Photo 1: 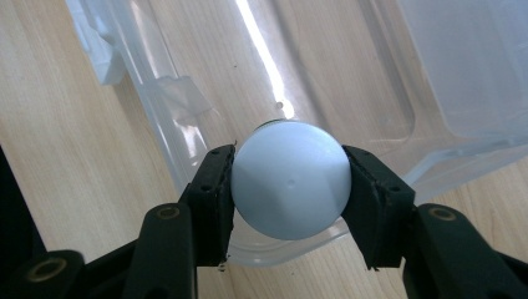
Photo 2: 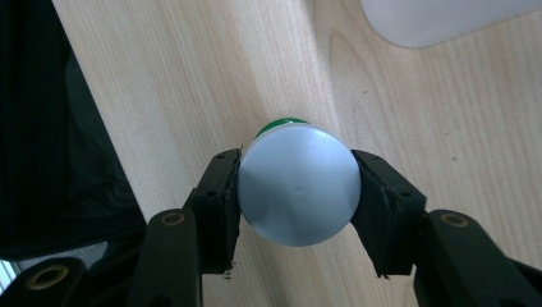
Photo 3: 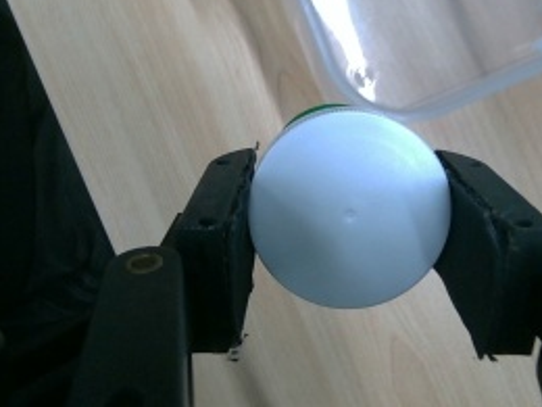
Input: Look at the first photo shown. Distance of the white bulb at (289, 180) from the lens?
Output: around 3.4 inches
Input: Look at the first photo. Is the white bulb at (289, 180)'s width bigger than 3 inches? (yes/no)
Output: no
